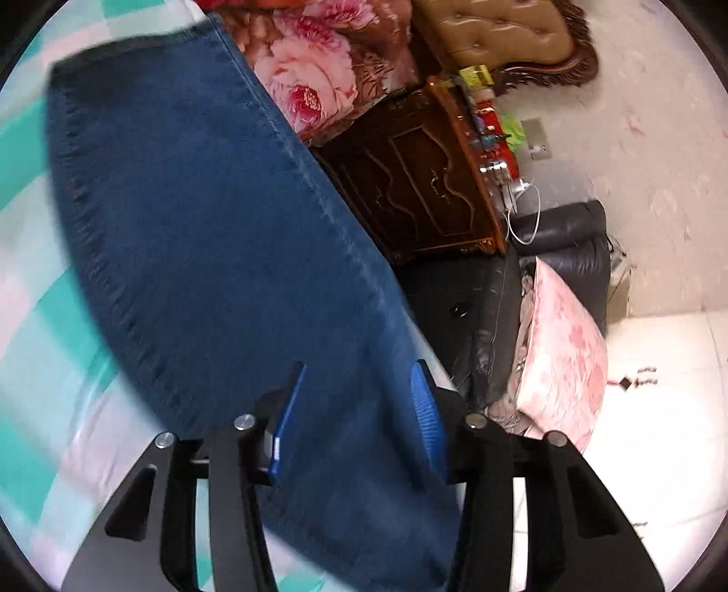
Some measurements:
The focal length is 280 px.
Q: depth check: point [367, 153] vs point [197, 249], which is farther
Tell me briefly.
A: point [367, 153]
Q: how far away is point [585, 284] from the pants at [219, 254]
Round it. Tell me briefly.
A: About 113 centimeters apart.
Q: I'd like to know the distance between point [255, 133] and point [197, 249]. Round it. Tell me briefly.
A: Straight line: 9 centimeters.
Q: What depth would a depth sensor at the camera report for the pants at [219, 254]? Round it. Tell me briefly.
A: Roughly 14 centimeters from the viewpoint.
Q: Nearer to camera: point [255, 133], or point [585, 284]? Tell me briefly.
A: Closer: point [255, 133]
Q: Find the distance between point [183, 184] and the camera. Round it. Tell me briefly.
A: Approximately 12 centimeters.
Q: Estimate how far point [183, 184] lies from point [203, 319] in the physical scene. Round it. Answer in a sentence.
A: It comes to 7 centimeters.
